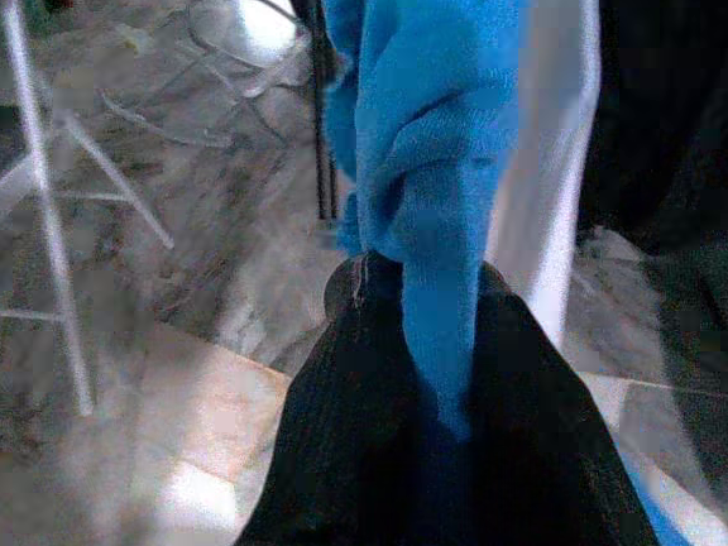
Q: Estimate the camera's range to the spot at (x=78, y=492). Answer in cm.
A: 81.9 centimeters.
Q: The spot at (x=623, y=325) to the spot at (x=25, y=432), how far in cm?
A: ~106.7 centimeters
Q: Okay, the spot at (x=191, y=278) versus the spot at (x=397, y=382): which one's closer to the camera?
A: The spot at (x=397, y=382) is nearer the lens.
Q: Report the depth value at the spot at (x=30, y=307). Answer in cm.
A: Estimated at 103.3 centimeters.
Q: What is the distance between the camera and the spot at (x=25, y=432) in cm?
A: Approximately 88.0 centimeters.
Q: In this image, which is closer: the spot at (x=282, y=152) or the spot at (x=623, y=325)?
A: That's the spot at (x=623, y=325).
